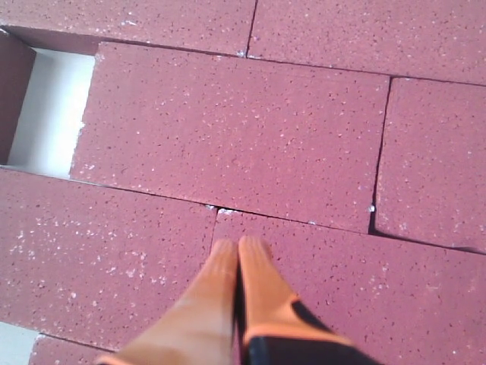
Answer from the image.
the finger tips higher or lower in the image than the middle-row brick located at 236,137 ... lower
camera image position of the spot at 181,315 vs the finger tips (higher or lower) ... lower
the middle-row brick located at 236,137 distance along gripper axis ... 18.0 centimetres
